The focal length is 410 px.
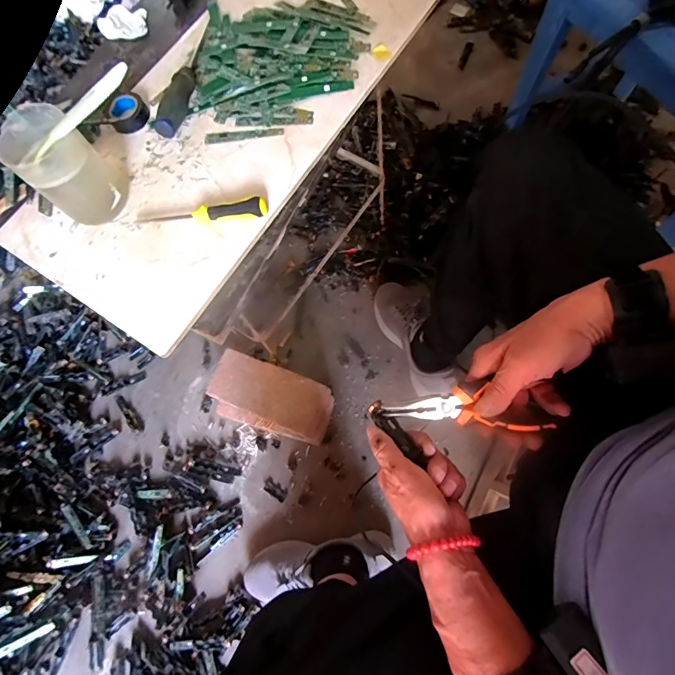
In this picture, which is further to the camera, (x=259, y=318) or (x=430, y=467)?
(x=259, y=318)

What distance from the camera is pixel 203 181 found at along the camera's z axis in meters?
0.480

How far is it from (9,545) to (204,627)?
1.261 feet

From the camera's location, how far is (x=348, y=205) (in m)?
0.953

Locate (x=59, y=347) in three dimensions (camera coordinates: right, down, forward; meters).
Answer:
(-0.614, 0.021, 0.894)

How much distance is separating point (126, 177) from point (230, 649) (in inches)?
29.44

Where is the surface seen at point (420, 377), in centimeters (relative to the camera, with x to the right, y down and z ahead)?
(15.1, 7.2, 73.9)

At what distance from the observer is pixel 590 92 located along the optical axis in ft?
2.787

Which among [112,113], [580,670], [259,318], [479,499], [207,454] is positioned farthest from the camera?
[259,318]

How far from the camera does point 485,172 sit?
0.448 meters

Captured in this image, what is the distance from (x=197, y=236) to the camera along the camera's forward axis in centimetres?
45.2

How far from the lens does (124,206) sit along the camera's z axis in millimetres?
477

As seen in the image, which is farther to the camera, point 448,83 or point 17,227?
point 448,83

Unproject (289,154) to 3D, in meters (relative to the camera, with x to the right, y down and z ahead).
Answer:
(-0.056, -0.217, 0.482)

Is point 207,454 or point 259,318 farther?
point 259,318

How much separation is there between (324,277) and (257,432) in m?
0.365

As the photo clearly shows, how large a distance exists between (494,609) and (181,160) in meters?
0.554

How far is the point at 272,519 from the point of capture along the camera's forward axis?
0.758 m

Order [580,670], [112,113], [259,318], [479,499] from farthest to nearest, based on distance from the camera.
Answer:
[259,318] → [479,499] → [112,113] → [580,670]

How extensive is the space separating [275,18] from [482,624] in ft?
2.272

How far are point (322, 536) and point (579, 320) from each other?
1.978 ft

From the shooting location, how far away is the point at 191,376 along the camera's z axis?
0.872 m

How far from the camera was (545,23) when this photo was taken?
63.4 cm
